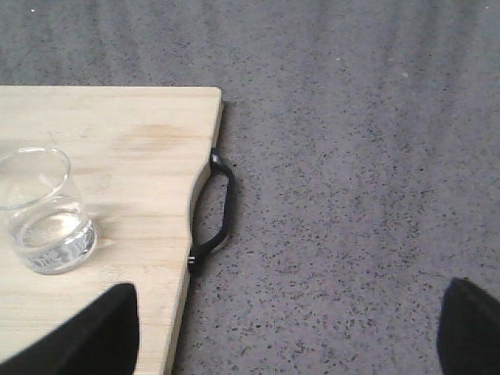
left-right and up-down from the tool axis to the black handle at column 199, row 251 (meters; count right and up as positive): (-0.060, -0.075)
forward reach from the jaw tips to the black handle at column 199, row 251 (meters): 0.172
